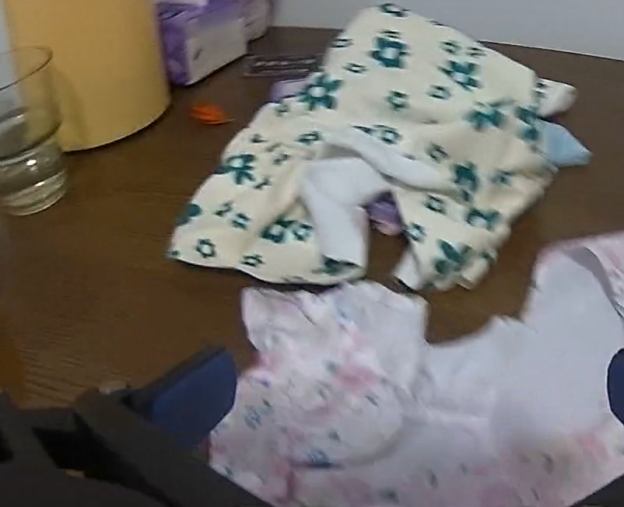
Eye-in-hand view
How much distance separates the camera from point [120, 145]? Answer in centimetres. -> Approx. 48.3 cm
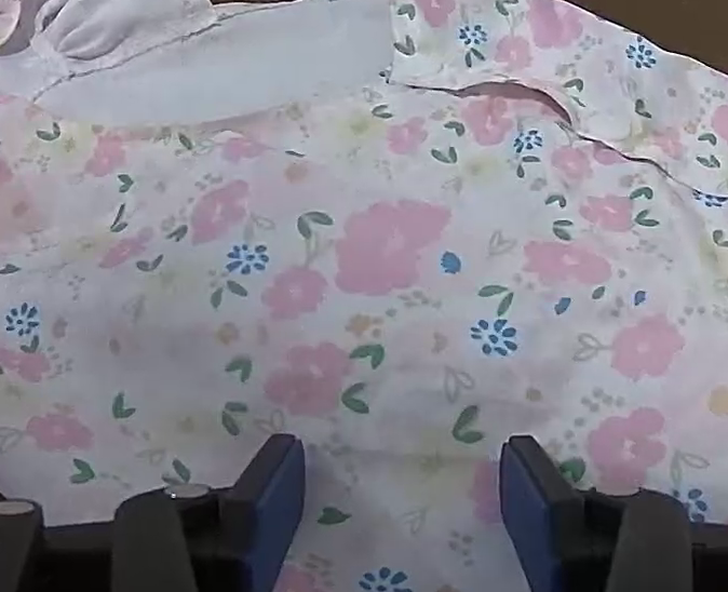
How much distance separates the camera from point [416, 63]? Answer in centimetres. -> Approx. 26.2 cm
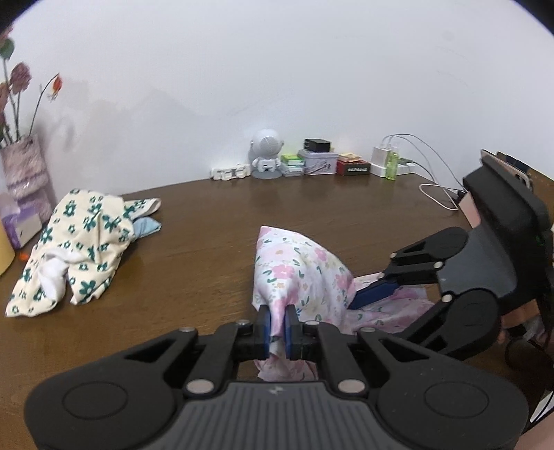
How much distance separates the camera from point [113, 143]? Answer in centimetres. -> Approx. 54.3 cm
